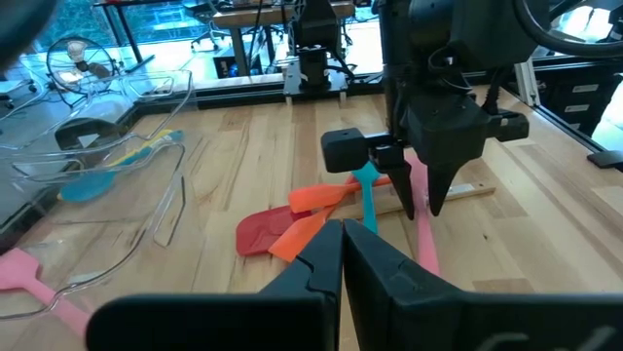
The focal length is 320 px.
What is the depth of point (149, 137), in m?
0.550
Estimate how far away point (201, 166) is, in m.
0.468
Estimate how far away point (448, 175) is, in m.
0.296
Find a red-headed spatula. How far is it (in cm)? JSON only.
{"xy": [261, 232], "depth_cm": 33.5}
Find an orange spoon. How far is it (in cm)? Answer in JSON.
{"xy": [316, 199], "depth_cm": 35.3}
